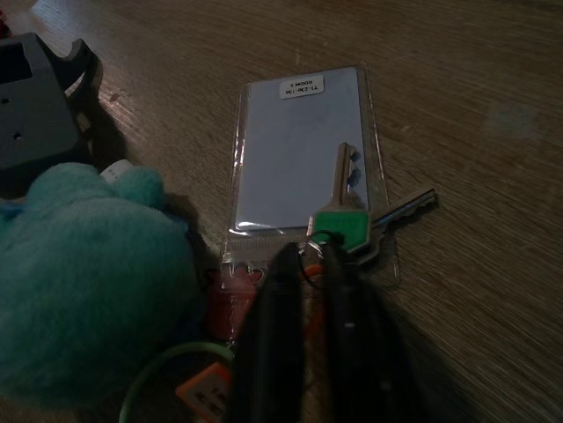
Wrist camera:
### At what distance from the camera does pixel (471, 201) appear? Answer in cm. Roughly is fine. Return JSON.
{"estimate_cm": 13}

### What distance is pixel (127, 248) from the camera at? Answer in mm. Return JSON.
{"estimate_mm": 107}

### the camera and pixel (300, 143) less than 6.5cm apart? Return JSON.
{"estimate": false}

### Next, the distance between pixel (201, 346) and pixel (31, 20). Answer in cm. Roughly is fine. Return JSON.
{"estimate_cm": 33}

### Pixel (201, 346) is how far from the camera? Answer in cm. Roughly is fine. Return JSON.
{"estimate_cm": 12}

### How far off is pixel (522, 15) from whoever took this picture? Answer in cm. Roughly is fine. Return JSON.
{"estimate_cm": 16}

